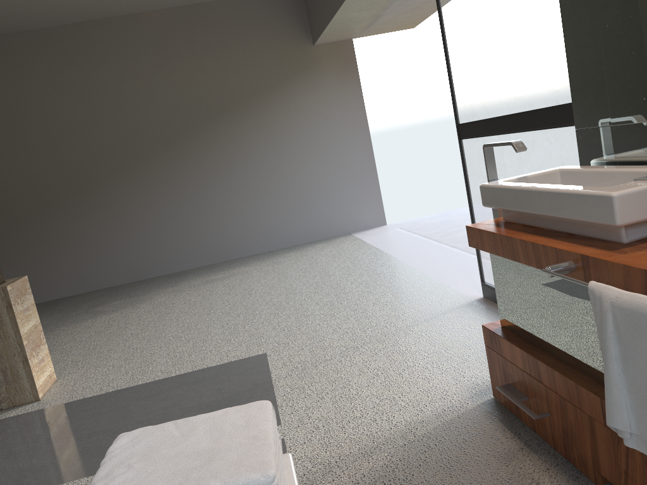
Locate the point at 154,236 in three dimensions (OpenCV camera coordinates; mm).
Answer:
(-2012, -5, 6668)

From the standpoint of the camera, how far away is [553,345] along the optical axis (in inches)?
69.9

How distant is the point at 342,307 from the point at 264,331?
57 cm

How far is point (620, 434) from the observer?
1.25 meters

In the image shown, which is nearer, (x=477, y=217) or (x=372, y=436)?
(x=372, y=436)

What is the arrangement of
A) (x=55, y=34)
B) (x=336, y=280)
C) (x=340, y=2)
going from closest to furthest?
1. (x=336, y=280)
2. (x=340, y=2)
3. (x=55, y=34)

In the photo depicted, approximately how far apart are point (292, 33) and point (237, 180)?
6.11ft

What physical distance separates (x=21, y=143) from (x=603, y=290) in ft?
21.5

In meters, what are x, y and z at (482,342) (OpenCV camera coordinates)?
(0.80, 0.53, 2.81)

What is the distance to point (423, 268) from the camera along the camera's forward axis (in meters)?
4.55

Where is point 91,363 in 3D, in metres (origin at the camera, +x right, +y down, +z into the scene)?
(-1.57, 0.85, 3.78)

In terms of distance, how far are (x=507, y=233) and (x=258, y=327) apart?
7.66 feet

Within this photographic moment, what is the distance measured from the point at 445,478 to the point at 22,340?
8.34 ft

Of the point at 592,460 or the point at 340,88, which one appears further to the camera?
the point at 340,88

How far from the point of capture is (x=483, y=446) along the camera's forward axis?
75.6 inches

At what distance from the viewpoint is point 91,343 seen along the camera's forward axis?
427 cm

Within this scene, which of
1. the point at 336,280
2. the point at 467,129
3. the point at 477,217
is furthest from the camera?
the point at 477,217

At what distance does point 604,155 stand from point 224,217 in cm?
528

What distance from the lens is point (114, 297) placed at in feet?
19.5

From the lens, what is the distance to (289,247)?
687 centimetres

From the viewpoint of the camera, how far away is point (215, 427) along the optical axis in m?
1.05

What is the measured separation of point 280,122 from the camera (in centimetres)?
675

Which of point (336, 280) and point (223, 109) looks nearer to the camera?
point (336, 280)
